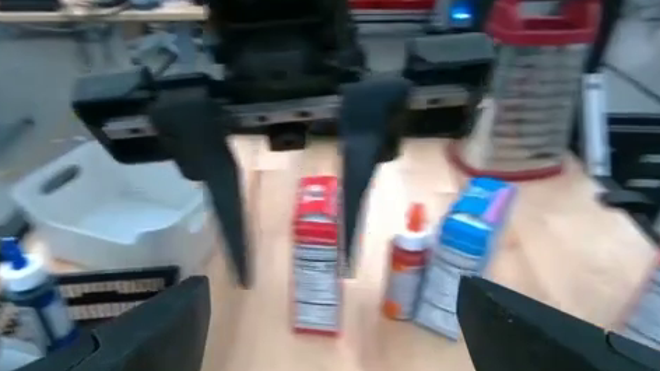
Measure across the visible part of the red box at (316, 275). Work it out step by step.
Actual size: about 13.6 cm
Endpoints: (316, 177), (316, 332)
Size in the image = 332 - 177 = 155 px
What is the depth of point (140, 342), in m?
0.072
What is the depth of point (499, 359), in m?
0.089
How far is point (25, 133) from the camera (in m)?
2.782
